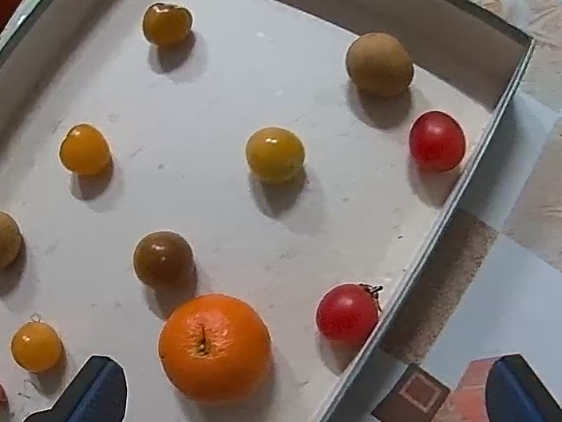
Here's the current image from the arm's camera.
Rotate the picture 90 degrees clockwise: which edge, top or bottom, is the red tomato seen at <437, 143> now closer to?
bottom
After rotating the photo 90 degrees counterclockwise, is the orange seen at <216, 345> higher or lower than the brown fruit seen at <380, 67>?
lower
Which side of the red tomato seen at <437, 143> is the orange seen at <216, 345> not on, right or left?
right
